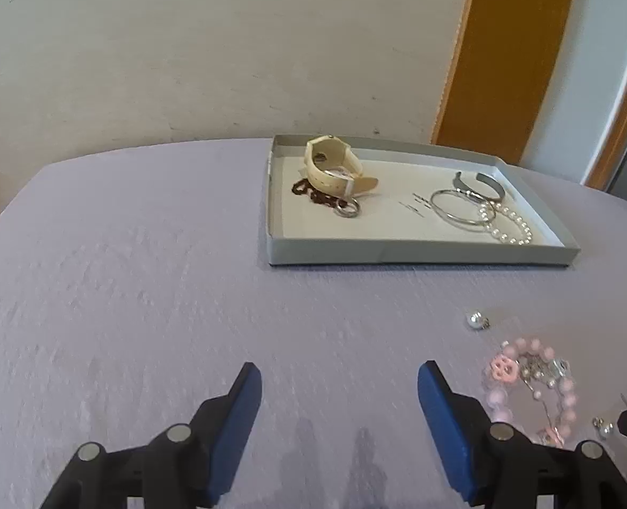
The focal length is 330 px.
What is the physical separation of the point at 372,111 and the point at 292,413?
0.39 m

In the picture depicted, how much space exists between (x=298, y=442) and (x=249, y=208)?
0.671 ft

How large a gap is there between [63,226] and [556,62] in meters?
0.68

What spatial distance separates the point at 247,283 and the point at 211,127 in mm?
293

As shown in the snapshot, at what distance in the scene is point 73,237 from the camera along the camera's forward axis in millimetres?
252

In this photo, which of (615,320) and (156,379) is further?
(615,320)

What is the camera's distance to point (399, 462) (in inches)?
5.40

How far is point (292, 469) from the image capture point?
13.4cm

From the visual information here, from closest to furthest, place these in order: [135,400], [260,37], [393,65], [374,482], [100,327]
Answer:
[374,482] → [135,400] → [100,327] → [260,37] → [393,65]

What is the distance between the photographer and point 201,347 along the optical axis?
18.2 centimetres

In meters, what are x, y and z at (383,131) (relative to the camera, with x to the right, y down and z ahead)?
(0.096, -0.177, 0.439)

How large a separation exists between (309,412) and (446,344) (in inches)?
3.89

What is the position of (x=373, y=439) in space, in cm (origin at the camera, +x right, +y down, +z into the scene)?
(3.0, 9.5, 14.7)

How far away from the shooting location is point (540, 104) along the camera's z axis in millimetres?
375

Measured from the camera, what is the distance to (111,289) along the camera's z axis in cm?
21.0

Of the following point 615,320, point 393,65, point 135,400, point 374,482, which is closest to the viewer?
point 374,482

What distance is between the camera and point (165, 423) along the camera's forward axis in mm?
145

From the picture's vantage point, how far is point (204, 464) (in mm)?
63

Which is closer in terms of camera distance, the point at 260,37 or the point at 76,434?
the point at 76,434

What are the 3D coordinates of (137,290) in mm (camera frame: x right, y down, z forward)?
(-127, 23, 211)

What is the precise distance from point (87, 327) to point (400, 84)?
0.44m

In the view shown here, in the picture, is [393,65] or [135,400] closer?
[135,400]

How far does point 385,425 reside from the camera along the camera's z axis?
15.3 cm
